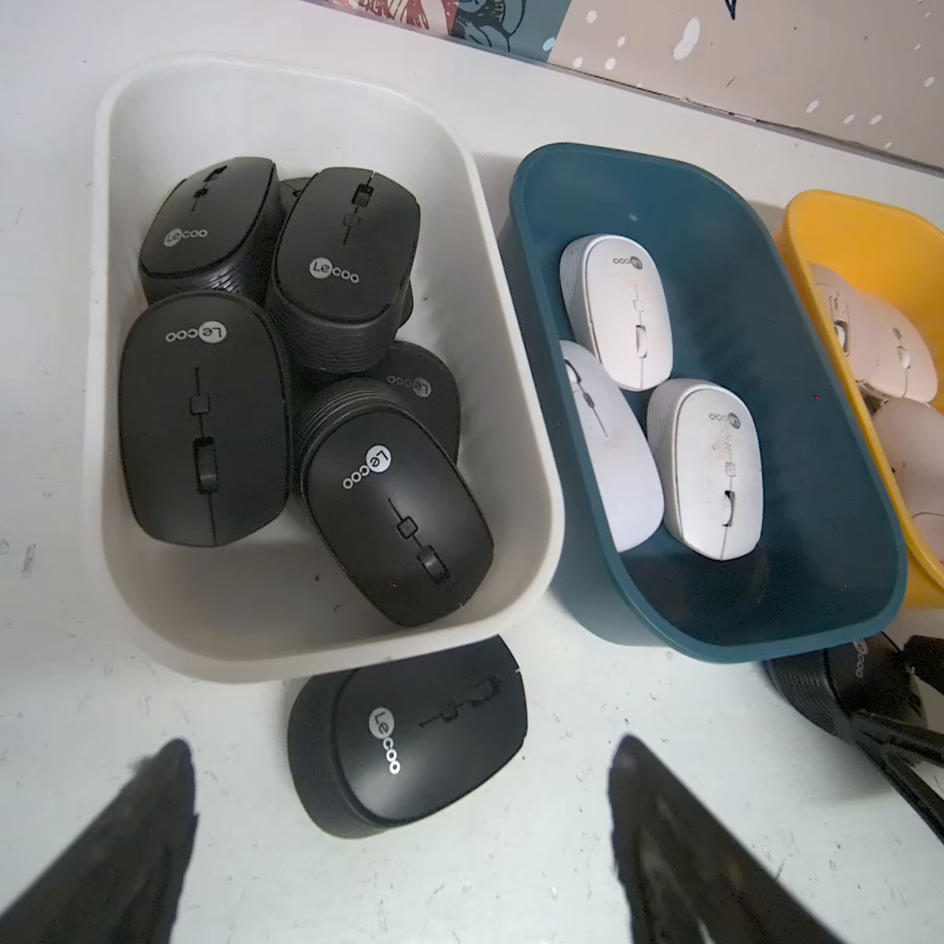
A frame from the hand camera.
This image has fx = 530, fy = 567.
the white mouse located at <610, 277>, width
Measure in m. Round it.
0.06
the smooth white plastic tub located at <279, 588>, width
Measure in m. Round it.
0.16
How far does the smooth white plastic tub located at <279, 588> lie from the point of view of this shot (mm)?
224
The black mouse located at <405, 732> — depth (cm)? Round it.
19
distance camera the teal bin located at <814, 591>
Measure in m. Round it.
0.26
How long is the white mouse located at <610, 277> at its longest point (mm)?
88
